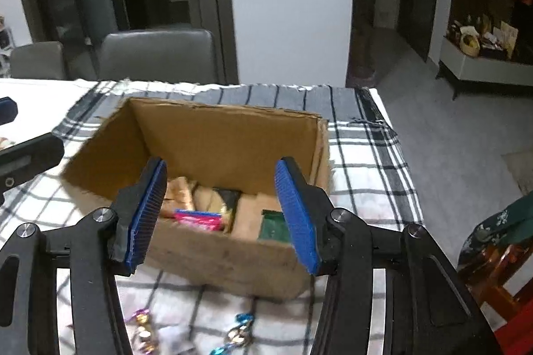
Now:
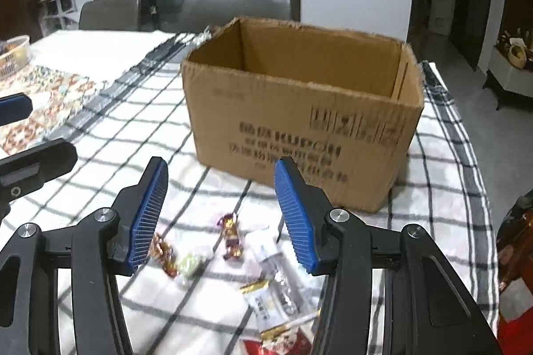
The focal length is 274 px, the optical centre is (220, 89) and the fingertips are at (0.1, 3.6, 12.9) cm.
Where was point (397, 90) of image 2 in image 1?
[314, 168]
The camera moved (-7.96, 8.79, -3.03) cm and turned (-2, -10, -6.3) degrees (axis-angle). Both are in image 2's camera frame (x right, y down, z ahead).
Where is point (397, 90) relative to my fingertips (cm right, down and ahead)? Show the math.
Same point in image 1: (314, 168)
Lens distortion: too large to triangulate
Depth by eye ≈ 28.2 cm
Right of the camera ≈ 21.4 cm
Down from the camera ≈ 0.1 cm
Offset = (right, down, depth) − fingertips = (21.4, 0.1, 28.2) − (0.1, 3.6, 12.9) = (21.3, -3.5, 15.3) cm
Would the fingertips close on that exact spot? no
